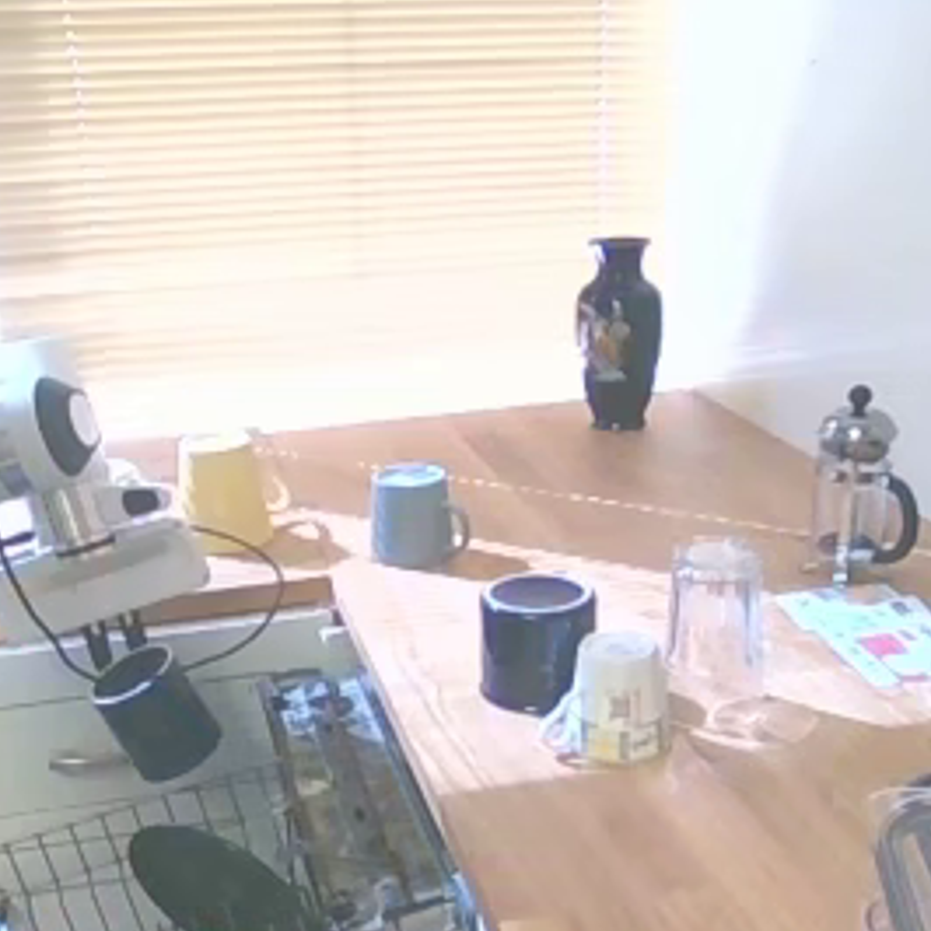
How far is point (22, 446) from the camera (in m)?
1.10
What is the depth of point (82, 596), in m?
1.24
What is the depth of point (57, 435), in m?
1.10
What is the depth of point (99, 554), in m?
1.24
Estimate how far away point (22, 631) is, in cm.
123.7
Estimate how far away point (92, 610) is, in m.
1.25
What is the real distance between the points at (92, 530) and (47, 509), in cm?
4.3
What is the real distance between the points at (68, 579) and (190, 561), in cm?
11.0
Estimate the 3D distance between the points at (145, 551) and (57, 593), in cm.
8.6
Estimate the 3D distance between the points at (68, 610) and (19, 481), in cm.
16.2
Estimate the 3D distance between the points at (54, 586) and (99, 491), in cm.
9.7
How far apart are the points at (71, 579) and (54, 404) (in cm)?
19.2
